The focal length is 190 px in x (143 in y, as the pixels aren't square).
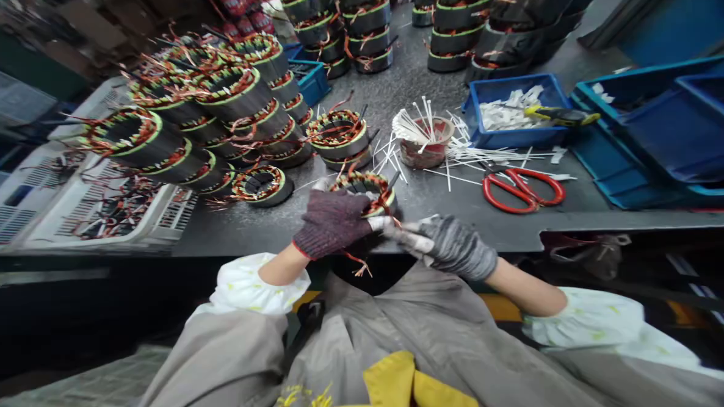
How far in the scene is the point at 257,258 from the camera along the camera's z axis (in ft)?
0.992

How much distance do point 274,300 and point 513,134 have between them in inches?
20.90

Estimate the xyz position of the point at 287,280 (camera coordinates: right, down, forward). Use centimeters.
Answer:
(-10.0, 13.5, 25.1)

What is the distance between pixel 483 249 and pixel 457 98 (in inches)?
19.55

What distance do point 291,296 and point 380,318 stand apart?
0.522 feet

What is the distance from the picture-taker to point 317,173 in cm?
45.4

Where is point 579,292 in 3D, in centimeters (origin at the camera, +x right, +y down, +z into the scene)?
(29.1, 15.8, 28.6)

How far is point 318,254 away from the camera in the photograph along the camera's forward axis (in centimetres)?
24.0

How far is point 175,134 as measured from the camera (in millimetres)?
312

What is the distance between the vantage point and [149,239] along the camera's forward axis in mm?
468

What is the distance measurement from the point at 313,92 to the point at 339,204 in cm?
54.6

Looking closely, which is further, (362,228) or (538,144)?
(538,144)

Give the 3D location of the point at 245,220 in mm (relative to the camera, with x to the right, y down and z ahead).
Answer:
(-264, 51, 418)

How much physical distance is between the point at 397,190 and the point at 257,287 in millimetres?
319

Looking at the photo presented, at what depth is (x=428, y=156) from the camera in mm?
376

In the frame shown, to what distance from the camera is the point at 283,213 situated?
41.3 centimetres

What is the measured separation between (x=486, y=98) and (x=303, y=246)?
58.9 cm

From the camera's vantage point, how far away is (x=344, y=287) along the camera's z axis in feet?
1.586

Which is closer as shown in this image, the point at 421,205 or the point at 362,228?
the point at 362,228

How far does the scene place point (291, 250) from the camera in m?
0.250
